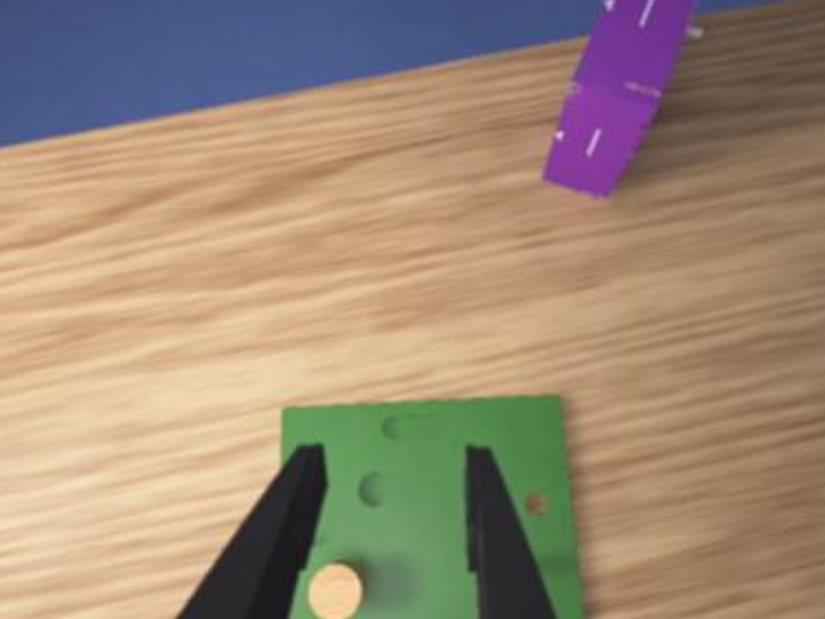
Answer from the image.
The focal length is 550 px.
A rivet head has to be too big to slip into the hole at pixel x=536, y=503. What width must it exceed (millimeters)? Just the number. 17
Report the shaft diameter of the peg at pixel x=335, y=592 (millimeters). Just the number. 34
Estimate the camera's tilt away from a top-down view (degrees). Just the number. 19
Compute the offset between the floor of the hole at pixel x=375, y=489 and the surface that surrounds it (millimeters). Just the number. 7
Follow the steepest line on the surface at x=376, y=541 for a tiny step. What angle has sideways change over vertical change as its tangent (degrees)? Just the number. 90
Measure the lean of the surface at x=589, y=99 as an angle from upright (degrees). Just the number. 1
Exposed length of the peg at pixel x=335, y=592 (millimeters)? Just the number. 28
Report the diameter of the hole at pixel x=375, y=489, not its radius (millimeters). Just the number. 25
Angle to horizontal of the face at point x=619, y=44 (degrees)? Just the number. 0
